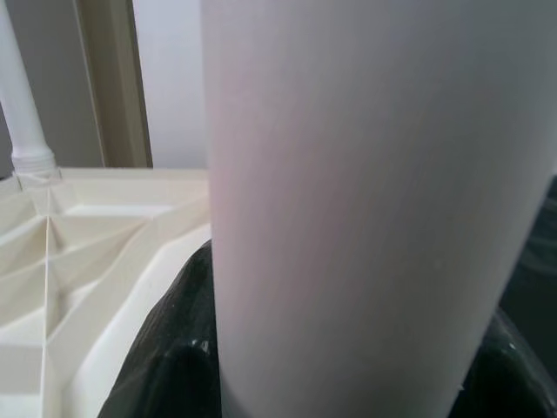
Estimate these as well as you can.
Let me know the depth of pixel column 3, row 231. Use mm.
324 millimeters.
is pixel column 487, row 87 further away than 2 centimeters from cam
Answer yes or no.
Yes.
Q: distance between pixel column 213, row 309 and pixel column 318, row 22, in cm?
4.8 centimeters.
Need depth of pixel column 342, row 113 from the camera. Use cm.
4.3 centimeters.
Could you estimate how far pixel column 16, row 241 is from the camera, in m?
0.307 meters.
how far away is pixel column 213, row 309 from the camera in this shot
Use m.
0.062 meters.
